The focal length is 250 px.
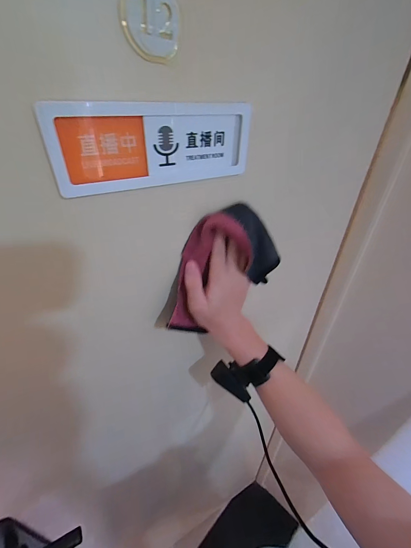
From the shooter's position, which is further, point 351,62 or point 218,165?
point 351,62

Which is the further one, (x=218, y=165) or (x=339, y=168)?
(x=339, y=168)

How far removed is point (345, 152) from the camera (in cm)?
45.3

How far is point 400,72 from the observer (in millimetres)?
361

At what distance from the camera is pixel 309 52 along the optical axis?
0.418 metres

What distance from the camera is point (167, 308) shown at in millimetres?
354

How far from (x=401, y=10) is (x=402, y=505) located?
0.623 m

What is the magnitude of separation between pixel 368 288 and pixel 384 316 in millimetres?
72

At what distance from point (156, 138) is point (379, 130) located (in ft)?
1.241

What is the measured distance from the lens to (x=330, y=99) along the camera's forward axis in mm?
438

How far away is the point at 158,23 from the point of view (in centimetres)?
19.2

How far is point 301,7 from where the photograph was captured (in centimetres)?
40.5

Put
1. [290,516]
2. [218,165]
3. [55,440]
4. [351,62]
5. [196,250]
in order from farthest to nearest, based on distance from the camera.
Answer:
[290,516] → [55,440] → [351,62] → [196,250] → [218,165]

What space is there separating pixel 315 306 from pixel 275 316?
0.109 meters

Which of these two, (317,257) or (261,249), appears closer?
(261,249)

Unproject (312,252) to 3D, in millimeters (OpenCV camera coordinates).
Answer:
(245, -50, 577)

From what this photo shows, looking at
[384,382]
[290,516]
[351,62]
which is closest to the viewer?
[351,62]

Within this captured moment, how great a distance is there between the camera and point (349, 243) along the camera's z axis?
1.734 ft

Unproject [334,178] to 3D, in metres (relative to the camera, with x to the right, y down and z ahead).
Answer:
(0.249, -0.184, 0.483)

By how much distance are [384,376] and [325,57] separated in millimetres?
690

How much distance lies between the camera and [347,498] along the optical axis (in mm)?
311

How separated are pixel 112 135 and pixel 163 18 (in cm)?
9.3

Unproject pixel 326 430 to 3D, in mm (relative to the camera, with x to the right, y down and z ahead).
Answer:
(173, 223, 358)
